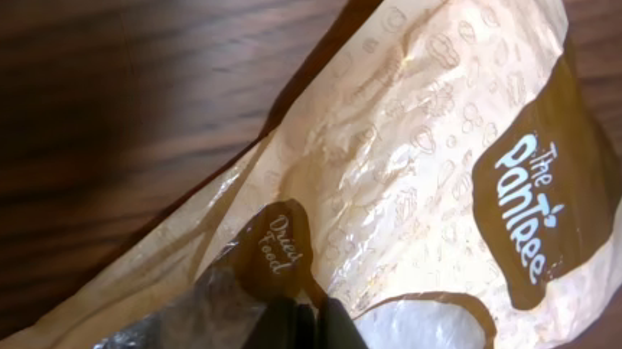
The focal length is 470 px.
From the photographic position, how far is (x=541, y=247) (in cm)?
14.6

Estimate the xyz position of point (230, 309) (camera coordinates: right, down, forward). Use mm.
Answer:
(-21, 35, 123)

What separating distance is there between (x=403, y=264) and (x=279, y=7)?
0.074 m

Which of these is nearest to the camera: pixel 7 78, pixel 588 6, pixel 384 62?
pixel 7 78

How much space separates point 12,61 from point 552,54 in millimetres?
139

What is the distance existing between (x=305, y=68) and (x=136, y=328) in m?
0.079

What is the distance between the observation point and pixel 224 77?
0.113m

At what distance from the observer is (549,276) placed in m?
0.152

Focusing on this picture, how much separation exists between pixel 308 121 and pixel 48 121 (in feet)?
0.197

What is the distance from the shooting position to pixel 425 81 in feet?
0.387

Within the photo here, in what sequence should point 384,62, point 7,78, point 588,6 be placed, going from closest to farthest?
point 7,78, point 384,62, point 588,6

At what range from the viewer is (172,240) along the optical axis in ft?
0.392

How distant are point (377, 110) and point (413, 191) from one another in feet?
0.074

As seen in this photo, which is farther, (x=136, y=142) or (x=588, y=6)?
(x=588, y=6)

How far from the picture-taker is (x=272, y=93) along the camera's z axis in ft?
0.389

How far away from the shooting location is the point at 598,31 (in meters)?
0.150

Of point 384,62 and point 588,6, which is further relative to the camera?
point 588,6

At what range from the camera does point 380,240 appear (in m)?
0.120

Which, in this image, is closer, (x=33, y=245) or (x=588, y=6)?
(x=33, y=245)

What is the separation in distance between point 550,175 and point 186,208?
0.104 m

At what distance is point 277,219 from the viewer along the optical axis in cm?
12.2

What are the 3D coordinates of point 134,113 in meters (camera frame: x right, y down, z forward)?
(-0.041, -0.014, 0.109)

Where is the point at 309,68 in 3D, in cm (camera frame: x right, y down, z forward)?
(0.0, -2.7, 12.0)
